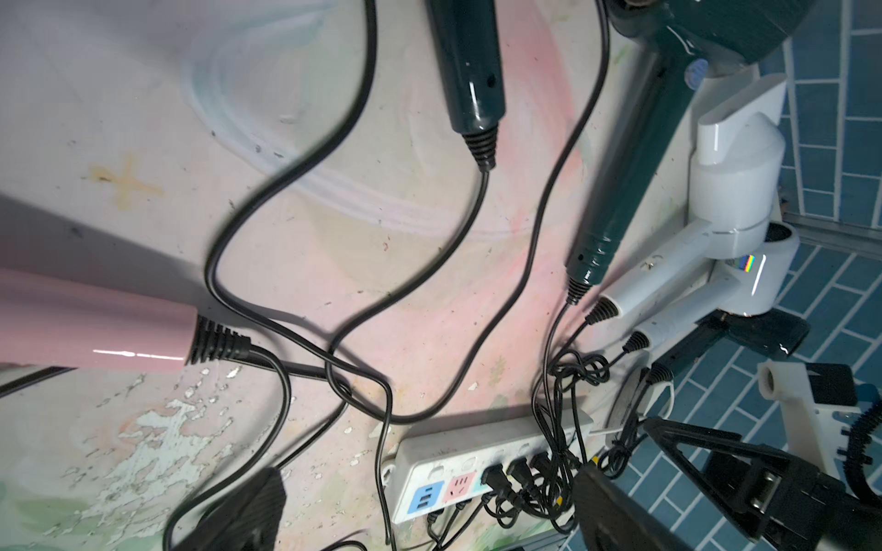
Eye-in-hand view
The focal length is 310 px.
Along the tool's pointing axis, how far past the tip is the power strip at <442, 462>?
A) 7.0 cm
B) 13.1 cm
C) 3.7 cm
B

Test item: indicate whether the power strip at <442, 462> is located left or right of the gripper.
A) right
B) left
A

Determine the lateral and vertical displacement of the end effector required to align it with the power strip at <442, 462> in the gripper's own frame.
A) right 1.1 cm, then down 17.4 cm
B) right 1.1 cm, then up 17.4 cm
A

